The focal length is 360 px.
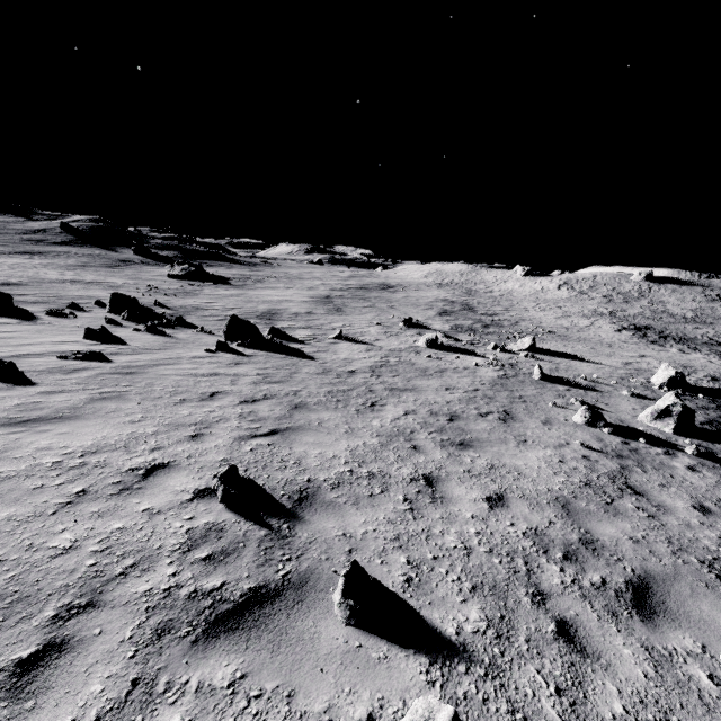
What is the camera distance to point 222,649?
264 cm

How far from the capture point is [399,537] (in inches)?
169

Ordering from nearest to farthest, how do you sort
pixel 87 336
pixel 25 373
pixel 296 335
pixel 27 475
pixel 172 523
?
pixel 172 523
pixel 27 475
pixel 25 373
pixel 87 336
pixel 296 335

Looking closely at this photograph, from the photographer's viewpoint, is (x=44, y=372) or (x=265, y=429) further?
(x=44, y=372)

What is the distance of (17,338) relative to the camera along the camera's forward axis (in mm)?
13766

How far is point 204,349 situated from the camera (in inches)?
577

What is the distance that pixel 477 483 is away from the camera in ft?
19.8

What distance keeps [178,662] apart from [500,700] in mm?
2287

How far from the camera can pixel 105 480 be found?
15.2 ft

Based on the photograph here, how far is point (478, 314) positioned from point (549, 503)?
120 ft

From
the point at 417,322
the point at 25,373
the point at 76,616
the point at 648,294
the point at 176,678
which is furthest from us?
the point at 648,294

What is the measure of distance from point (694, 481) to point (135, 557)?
1027 centimetres

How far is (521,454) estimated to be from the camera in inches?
305

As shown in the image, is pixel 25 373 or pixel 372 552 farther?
pixel 25 373

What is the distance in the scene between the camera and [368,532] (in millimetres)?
4312

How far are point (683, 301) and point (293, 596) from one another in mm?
74841

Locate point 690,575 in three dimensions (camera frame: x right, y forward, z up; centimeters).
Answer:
(407, 445, -265)

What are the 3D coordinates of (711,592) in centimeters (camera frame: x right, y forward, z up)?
(407, 418, -268)

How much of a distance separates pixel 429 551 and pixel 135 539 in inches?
123

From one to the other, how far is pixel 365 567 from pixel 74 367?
10532 mm

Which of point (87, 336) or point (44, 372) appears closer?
point (44, 372)

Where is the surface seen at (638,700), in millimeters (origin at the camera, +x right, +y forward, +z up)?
(2105, 2732, -2574)

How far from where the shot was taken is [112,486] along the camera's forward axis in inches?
178
